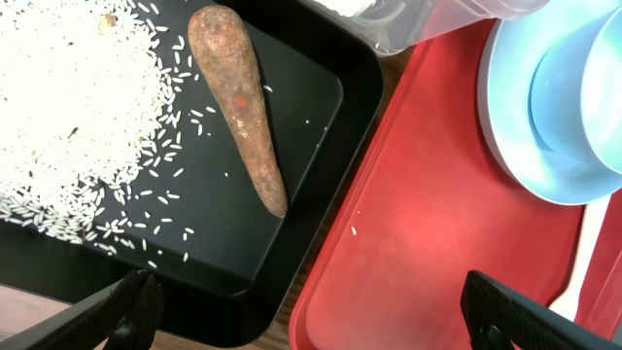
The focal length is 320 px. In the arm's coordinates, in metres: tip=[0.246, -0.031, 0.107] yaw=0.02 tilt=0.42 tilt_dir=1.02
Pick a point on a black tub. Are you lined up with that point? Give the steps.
Black tub: at (225, 287)
Spot straight below the gripper: (269, 212)
Gap right in the image ≈ -0.028 m
Gap up in the image ≈ -0.052 m
Image right, in the arm's axes = (cos(yaw), sin(yaw)) = (cos(0.02), sin(0.02)) = (1.000, 0.020)
Image up, in the arm's axes = (-sin(yaw), cos(yaw)) = (-0.020, 1.000)
Move = gap right × image right + gap up × image up = -0.028 × (1.000, 0.020) + (-0.052) × (-0.020, 1.000) = (-0.027, -0.053) m
Target = tip + move = (0.246, -0.031) + (-0.027, -0.053) = (0.219, -0.084) m
Length of the move = √((-0.027)² + (-0.053)²) = 0.059 m
Lined up (within 0.02 m)? 0.059 ≥ 0.02, so no
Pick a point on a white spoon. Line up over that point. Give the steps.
White spoon: at (565, 305)
Spot straight below the gripper: (269, 212)
Gap right in the image ≈ 0.260 m
Gap up in the image ≈ -0.097 m
Image right, in the arm's axes = (cos(yaw), sin(yaw)) = (cos(0.02), sin(0.02)) = (1.000, 0.020)
Image up, in the arm's axes = (-sin(yaw), cos(yaw)) = (-0.020, 1.000)
Move = gap right × image right + gap up × image up = 0.260 × (1.000, 0.020) + (-0.097) × (-0.020, 1.000) = (0.262, -0.092) m
Target = tip + move = (0.246, -0.031) + (0.262, -0.092) = (0.508, -0.123) m
Length of the move = √(0.262² + (-0.092)²) = 0.278 m
Lined up before the move (within 0.02 m)? 0.278 ≥ 0.02, so no
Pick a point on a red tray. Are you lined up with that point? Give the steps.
Red tray: at (439, 219)
Spot straight below the gripper: (269, 212)
Gap right in the image ≈ 0.133 m
Gap up in the image ≈ -0.014 m
Image right, in the arm's axes = (cos(yaw), sin(yaw)) = (cos(0.02), sin(0.02)) = (1.000, 0.020)
Image up, in the arm's axes = (-sin(yaw), cos(yaw)) = (-0.020, 1.000)
Move = gap right × image right + gap up × image up = 0.133 × (1.000, 0.020) + (-0.014) × (-0.020, 1.000) = (0.133, -0.011) m
Target = tip + move = (0.246, -0.031) + (0.133, -0.011) = (0.379, -0.042) m
Length of the move = √(0.133² + (-0.011)²) = 0.133 m
Lined up (within 0.02 m)? 0.133 ≥ 0.02, so no
